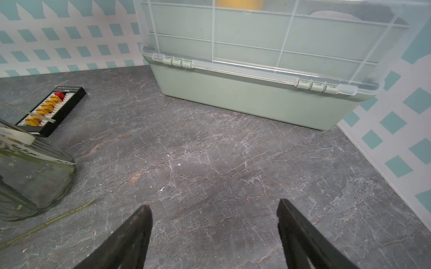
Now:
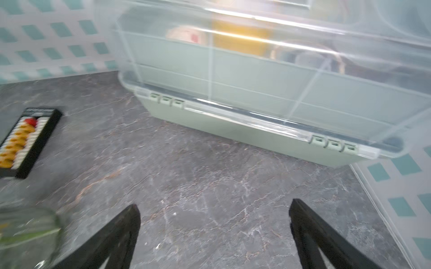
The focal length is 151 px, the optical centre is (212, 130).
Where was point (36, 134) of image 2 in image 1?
[62, 103]
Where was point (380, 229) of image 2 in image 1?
[378, 181]
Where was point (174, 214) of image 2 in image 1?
[179, 164]
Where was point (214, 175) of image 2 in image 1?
[216, 137]
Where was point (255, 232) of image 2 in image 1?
[255, 180]
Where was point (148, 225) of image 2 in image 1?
[154, 173]
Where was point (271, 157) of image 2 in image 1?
[268, 124]
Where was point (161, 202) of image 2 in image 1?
[167, 155]
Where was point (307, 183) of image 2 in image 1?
[303, 143]
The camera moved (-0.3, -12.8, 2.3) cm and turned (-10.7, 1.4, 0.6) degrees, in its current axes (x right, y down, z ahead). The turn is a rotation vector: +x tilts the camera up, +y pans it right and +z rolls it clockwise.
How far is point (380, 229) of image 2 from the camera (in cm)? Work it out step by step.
Match in image 1: (378, 181)
Lens distortion: small, but non-square pixels can throw off triangulation
Estimated depth ~ 25.4 cm
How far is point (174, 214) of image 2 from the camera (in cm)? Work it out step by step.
Match in image 1: (179, 164)
Lens distortion: small, but non-square pixels can throw off triangulation
Estimated depth ~ 26.1 cm
